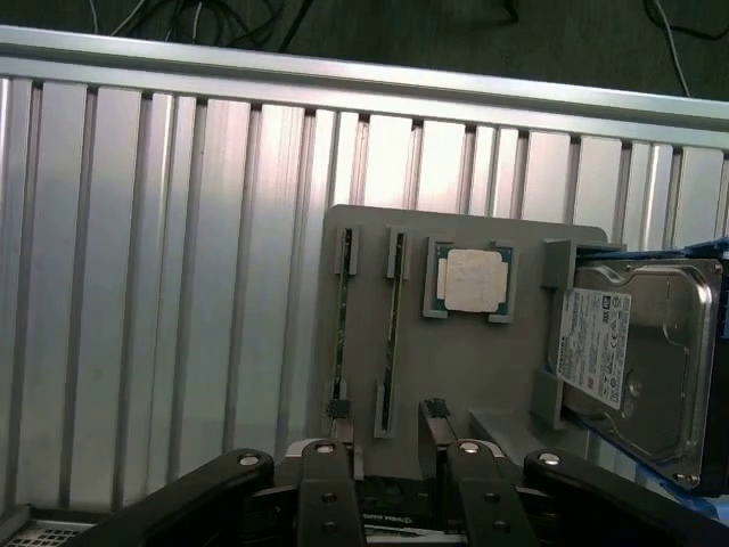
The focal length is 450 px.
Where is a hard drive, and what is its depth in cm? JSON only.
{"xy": [639, 359], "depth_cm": 22.1}
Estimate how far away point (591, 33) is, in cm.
116.8
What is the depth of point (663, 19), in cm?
116.9
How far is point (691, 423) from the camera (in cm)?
18.7
